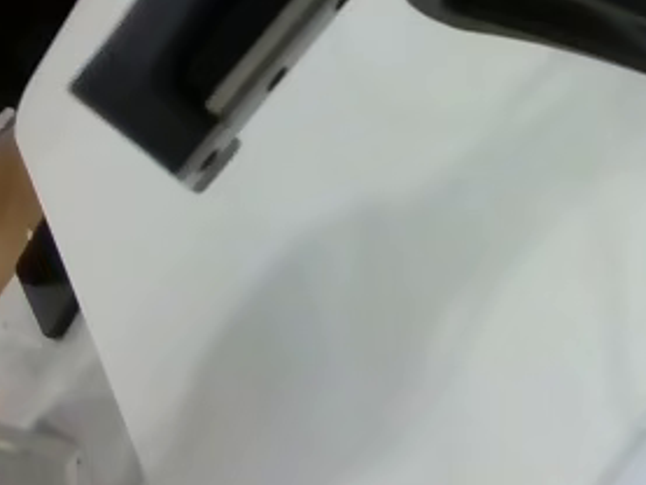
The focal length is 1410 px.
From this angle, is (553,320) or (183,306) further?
(183,306)

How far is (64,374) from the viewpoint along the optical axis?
1.325m

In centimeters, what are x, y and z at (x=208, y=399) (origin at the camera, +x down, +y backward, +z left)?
(6.7, -60.9, 4.8)

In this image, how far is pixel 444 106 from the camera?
1.771 feet

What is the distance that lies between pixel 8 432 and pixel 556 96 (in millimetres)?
872

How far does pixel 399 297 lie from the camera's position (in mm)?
528

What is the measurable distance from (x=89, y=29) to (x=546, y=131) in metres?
0.415

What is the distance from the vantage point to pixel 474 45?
53.6 centimetres

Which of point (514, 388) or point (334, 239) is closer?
point (514, 388)

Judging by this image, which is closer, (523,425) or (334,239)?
(523,425)

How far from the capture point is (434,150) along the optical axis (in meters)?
0.537

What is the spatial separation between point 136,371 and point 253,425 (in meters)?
0.104

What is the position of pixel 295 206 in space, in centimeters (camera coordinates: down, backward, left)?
(-1.5, -60.1, 1.2)

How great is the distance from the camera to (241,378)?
1.950ft

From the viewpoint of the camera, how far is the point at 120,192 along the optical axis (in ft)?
2.391

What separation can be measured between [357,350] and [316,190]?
0.085 m

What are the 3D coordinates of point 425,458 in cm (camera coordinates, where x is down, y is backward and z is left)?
(7.5, -49.1, -3.5)

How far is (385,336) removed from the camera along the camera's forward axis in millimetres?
527

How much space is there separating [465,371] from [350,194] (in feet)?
0.367

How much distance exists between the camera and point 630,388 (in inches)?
16.78

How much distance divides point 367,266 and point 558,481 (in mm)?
139
